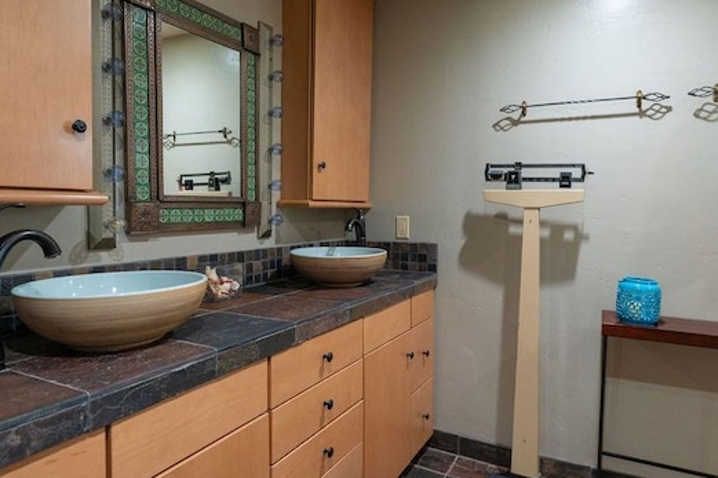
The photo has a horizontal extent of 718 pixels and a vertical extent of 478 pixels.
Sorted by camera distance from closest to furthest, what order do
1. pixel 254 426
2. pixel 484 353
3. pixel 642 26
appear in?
pixel 254 426 → pixel 642 26 → pixel 484 353

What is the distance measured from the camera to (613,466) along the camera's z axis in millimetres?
1940

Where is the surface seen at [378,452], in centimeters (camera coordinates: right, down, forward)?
(8, 83, 176)

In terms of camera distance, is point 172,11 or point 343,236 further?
point 343,236

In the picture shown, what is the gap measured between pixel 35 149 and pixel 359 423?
1.27m

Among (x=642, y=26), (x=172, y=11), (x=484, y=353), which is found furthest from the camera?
(x=484, y=353)

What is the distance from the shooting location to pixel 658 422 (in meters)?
1.86

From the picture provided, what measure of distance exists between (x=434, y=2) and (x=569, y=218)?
1.26 meters

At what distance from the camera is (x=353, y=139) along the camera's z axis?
2225mm

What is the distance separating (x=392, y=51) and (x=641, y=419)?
2089 millimetres

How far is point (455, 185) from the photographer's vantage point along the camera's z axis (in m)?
2.22

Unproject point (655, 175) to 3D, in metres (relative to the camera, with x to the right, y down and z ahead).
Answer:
(1.23, -0.26, 1.81)

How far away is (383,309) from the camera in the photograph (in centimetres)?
175

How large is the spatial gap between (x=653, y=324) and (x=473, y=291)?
77 centimetres

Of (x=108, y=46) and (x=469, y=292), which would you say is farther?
(x=469, y=292)

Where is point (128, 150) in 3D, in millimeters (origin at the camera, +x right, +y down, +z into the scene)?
(-713, -275, 1406)

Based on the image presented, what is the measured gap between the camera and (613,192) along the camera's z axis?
1.89 m

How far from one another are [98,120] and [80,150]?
0.28m

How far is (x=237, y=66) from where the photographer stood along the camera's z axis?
177cm

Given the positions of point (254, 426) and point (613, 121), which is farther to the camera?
point (613, 121)

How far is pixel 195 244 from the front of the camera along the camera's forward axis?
165cm

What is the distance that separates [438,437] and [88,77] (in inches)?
84.5

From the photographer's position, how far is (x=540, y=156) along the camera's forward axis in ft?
6.62
